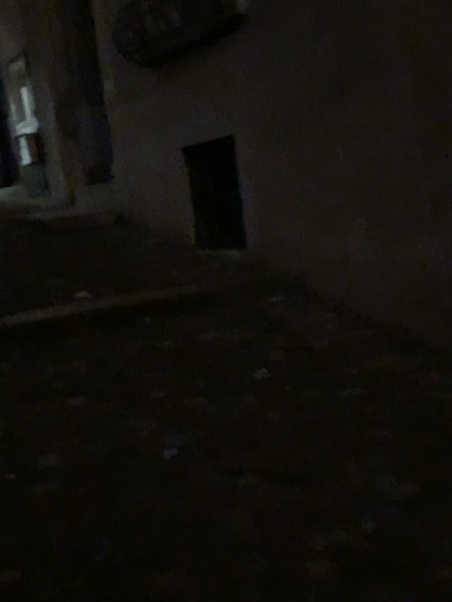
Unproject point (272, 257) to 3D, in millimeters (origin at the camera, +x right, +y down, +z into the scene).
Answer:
(287, -266, 4507)

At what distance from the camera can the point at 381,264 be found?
3582 millimetres

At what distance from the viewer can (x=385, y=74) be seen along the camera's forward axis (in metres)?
3.32

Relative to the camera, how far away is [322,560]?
205 centimetres

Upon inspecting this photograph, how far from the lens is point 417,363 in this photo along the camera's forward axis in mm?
3299

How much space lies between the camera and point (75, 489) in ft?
7.69

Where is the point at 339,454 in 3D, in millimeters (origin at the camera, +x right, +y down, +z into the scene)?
(400, 540, 2613)

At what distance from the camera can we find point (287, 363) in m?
3.34

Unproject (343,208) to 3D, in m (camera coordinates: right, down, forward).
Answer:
(0.60, -0.48, 3.78)

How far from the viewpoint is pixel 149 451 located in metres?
2.60

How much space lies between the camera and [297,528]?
2.19m

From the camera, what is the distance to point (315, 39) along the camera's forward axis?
12.3ft

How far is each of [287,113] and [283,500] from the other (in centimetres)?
242
